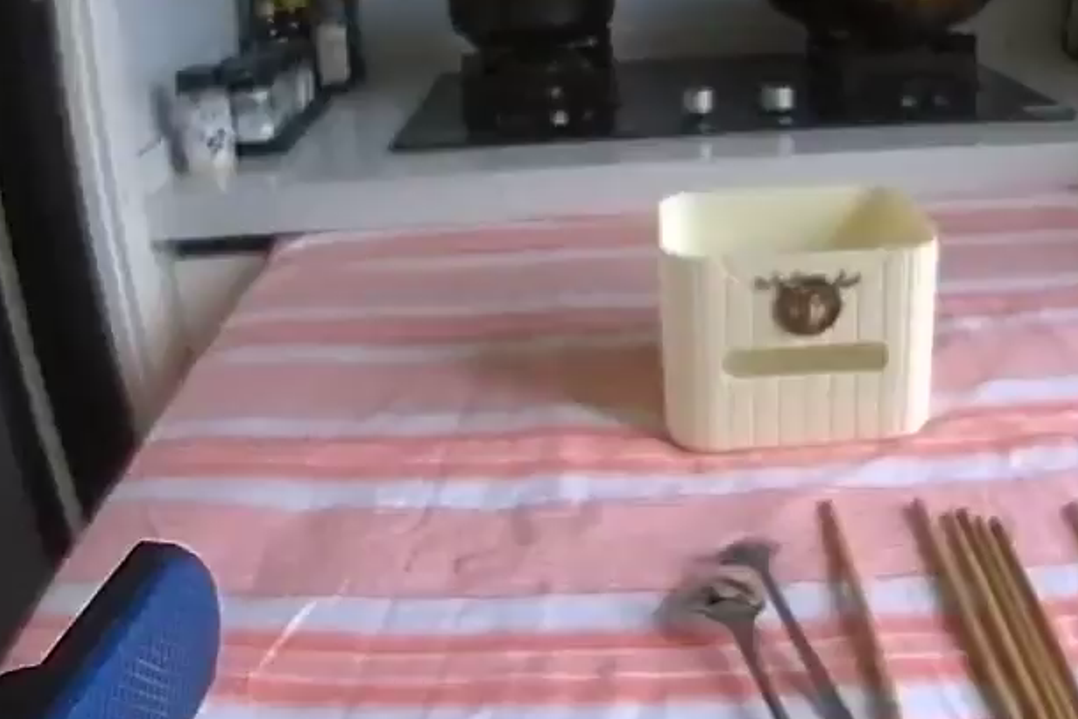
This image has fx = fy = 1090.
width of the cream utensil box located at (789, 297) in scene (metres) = 0.158
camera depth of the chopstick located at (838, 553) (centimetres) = 53.6
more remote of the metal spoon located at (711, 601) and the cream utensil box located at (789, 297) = cream utensil box
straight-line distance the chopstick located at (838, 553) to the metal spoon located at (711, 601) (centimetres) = 7.3
